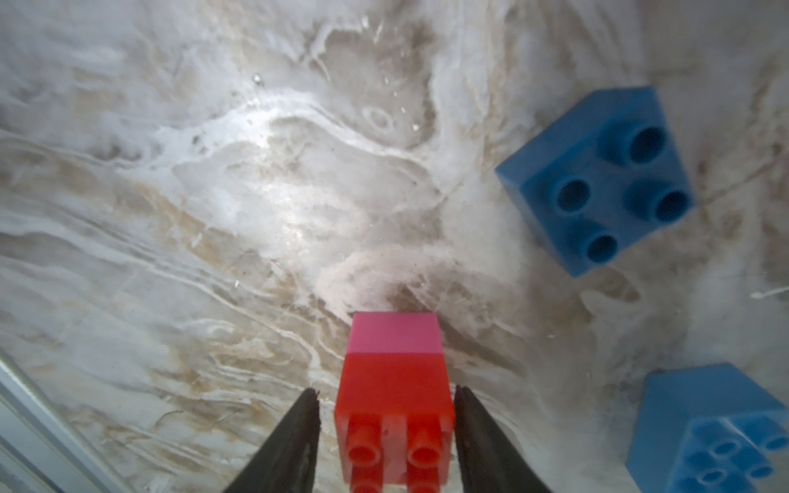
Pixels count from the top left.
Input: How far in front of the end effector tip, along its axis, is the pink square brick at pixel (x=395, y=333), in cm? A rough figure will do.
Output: 1 cm more.
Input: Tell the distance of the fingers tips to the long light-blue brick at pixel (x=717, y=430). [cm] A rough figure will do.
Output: It's 12 cm.
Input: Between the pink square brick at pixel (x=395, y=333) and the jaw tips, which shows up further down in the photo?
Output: In the photo, the jaw tips appear further down.
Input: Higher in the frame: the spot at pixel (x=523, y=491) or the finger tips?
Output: In the frame, the finger tips appear higher than the spot at pixel (x=523, y=491).
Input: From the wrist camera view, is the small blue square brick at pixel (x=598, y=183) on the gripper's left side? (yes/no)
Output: No
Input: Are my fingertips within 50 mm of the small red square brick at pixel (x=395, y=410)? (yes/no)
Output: Yes
